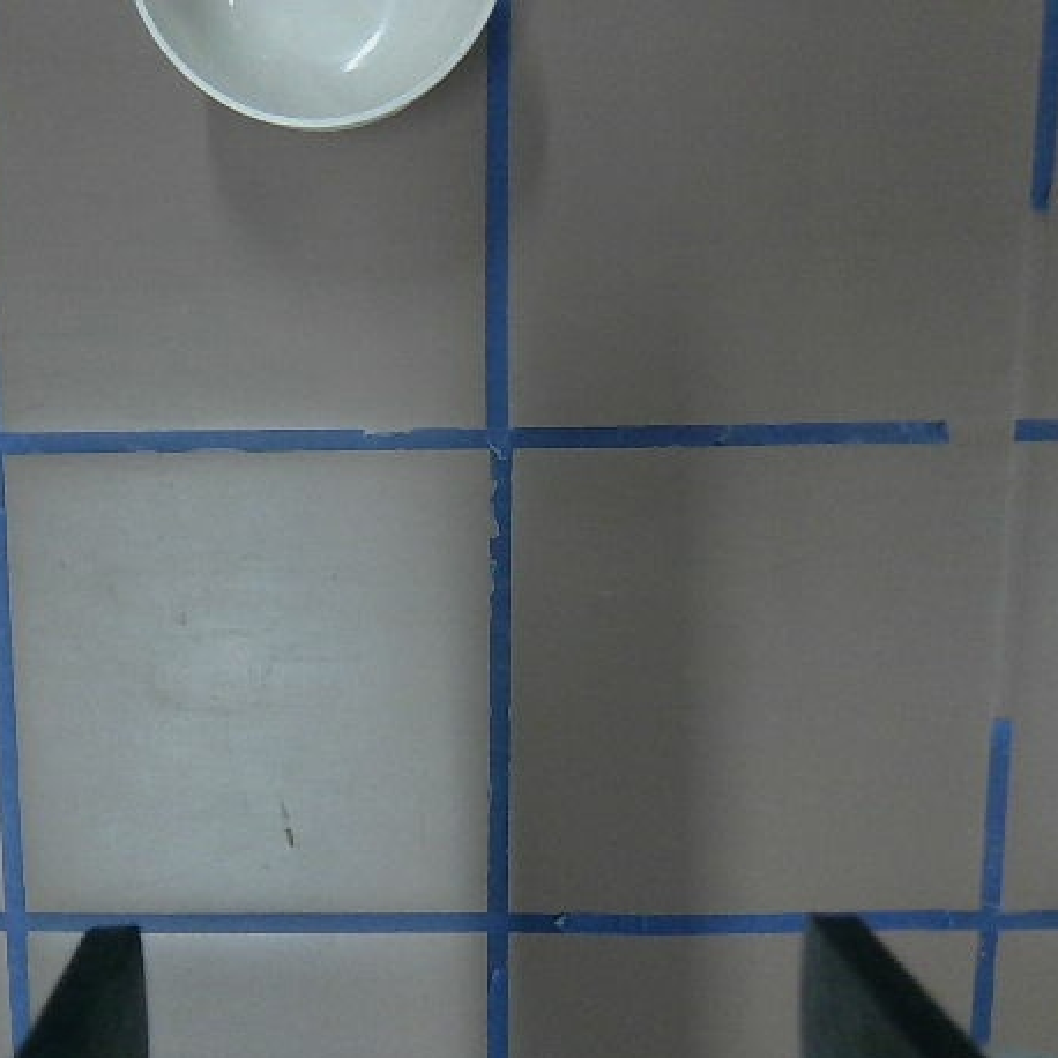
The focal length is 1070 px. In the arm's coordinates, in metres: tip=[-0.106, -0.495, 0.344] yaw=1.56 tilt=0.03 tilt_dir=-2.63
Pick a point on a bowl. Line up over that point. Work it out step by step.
Bowl: pixel (292, 63)
Spot straight below the gripper: (426, 615)
Offset right in the image ~ -0.056 m
Offset up in the image ~ 0.250 m
Image right, in the arm's axes = (cos(yaw), sin(yaw)) = (cos(1.56), sin(1.56)) = (0.011, 1.000)
Image up, in the arm's axes = (-sin(yaw), cos(yaw)) = (-1.000, 0.011)
Move = offset right * image right + offset up * image up = -0.056 * (0.011, 1.000) + 0.250 * (-1.000, 0.011) = (-0.251, -0.053) m
New position = tip + move = (-0.106, -0.495) + (-0.251, -0.053) = (-0.357, -0.548) m
Length of the move = sqrt((-0.251)**2 + (-0.053)**2) = 0.257 m
Lined up to begin with (within 0.02 m)? 0.257 >= 0.02, so no
